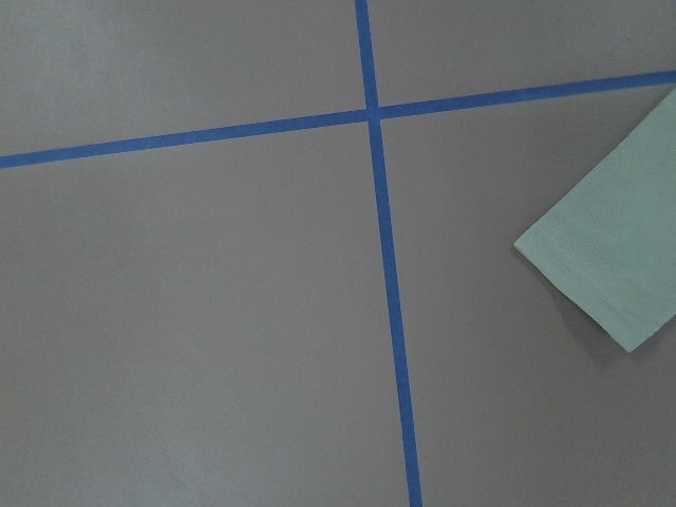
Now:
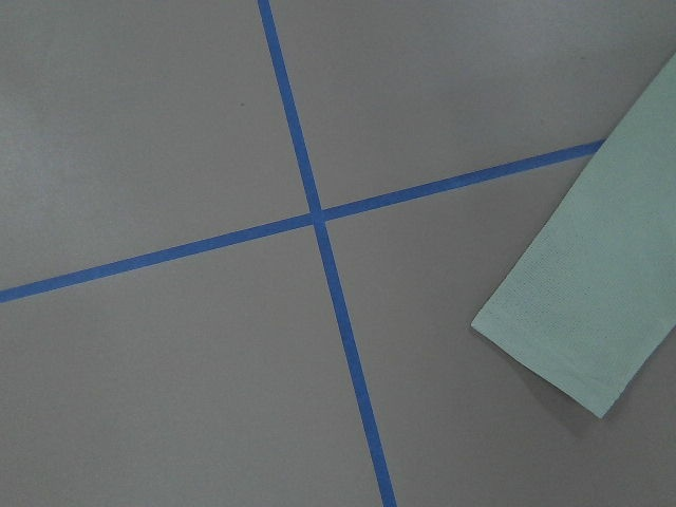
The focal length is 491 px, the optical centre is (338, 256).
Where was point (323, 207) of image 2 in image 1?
[380, 104]
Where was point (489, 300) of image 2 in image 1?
[537, 222]
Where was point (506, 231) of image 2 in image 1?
[568, 154]
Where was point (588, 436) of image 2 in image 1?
[612, 369]
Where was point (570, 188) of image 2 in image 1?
[646, 116]
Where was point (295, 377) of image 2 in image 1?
[330, 271]
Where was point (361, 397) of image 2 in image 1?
[392, 299]
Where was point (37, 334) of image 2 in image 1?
[87, 196]
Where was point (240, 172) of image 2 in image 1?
[299, 57]
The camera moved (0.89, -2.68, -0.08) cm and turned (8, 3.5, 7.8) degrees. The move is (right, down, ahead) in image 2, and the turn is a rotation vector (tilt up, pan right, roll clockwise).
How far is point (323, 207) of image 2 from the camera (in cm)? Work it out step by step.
Same point in image 1: (380, 104)
Lens distortion: small
Without the rotation = (380, 104) rotated by (-8, -3.5, -7.8) degrees = (333, 174)
Shift in y = 174 - 207 = -33 px
Pixels from centre = 174 - 256 = -82 px
Depth = (focal length * move down - pixels from centre * move ahead) / shift = (491 * (-2.68) - (-82) * (-0.08)) / (-33) = (-1315.88 - 6.56) / (-33) = -1322.44 / (-33) = 40.1 cm
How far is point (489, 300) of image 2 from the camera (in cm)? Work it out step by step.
Same point in image 1: (537, 222)
Lens distortion: small
Without the rotation = (537, 222) rotated by (-8, -3.5, -7.8) degrees = (501, 266)
Shift in y = 266 - 300 = -34 px
Pixels from centre = 266 - 256 = 10 px
Depth = (focal length * move down - pixels from centre * move ahead) / shift = (491 * (-2.68) - 10 * (-0.08)) / (-34) = (-1315.88 - (-0.8)) / (-34) = -1315.08 / (-34) = 38.7 cm
